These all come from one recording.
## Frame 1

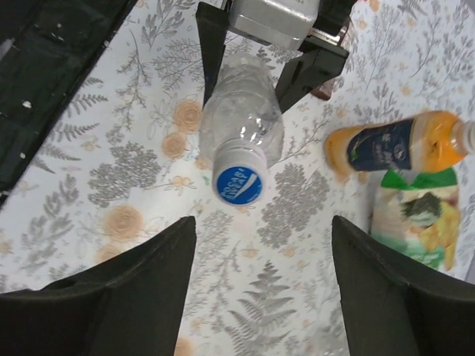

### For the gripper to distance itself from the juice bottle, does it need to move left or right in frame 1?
Left

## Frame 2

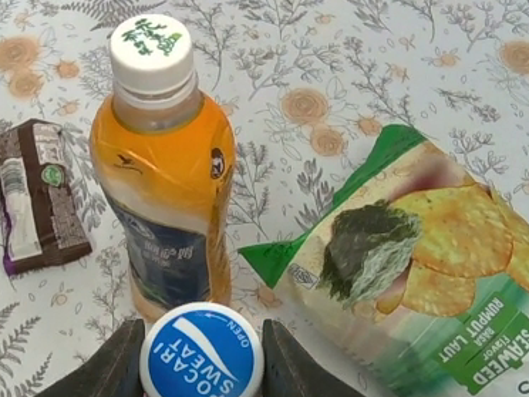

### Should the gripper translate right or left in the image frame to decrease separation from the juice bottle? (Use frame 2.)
Left

